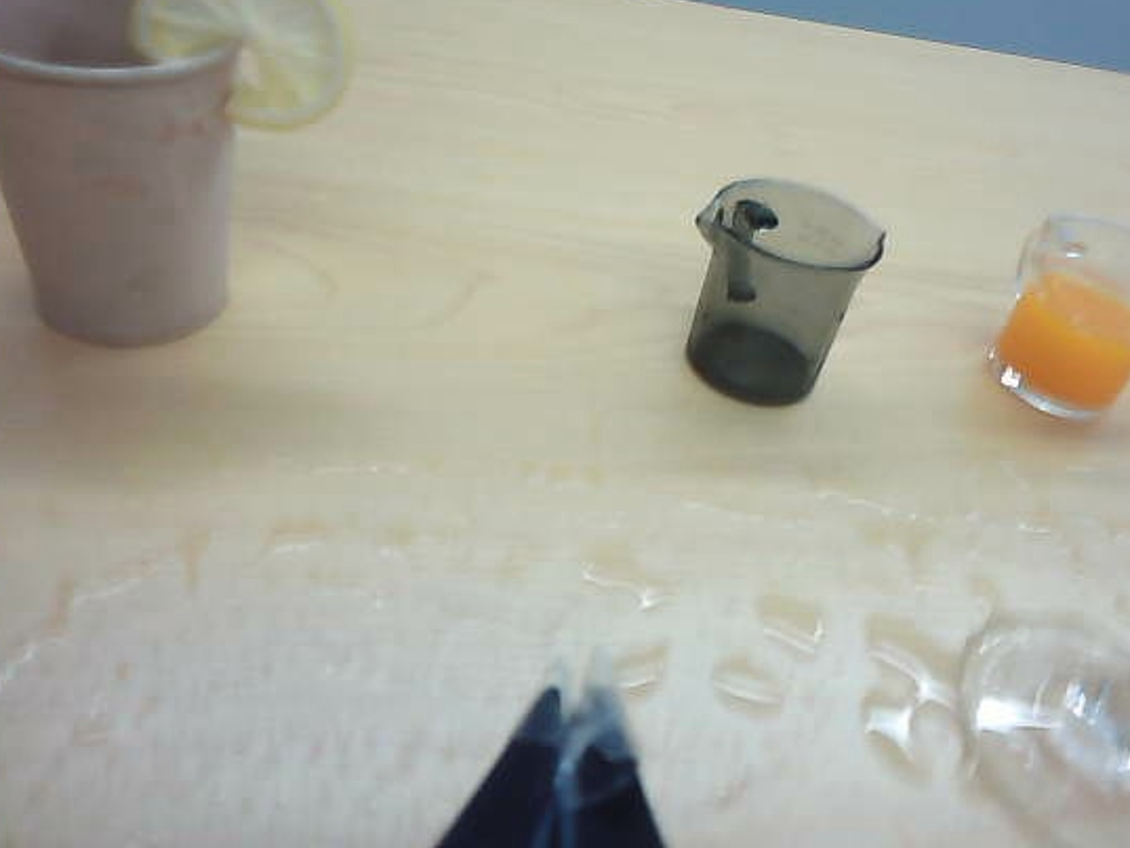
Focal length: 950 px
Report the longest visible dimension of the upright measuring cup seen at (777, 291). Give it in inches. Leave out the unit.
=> 3.2
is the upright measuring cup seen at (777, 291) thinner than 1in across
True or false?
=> False.
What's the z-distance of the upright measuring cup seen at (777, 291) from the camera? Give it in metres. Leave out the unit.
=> 0.306
